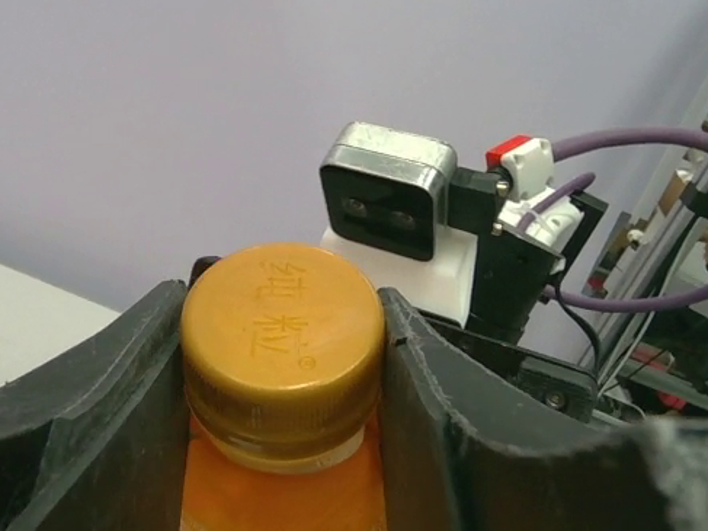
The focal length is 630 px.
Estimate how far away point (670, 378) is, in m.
1.260
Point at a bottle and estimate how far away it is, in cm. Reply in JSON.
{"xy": [284, 319], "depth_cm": 11.6}
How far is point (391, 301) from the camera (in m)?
0.126
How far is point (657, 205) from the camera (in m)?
0.767
